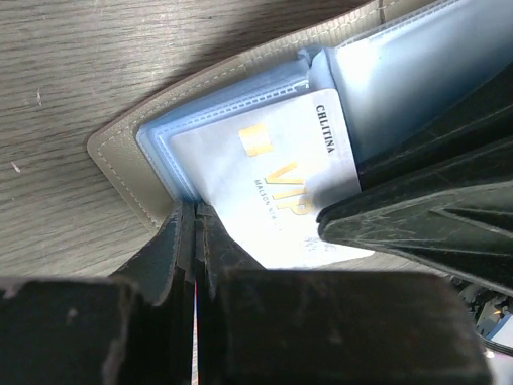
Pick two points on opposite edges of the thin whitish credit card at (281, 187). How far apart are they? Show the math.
Actual size ≈ 4.9 cm
Edges: (212, 205), (355, 169)
Size in the image = sqrt((355 - 212)^2 + (205 - 169)^2) = 147 px
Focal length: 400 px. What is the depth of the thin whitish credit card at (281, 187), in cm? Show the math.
Distance = focal length * actual size / size in the image = 400 * 4.9 / 147 = 13.3 cm
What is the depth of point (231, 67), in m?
0.129
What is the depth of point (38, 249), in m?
0.134
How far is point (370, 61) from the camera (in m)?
0.118
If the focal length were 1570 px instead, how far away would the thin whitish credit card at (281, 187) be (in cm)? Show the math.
Distance = focal length * actual size / size in the image = 1570 * 4.9 / 147 = 52.3 cm
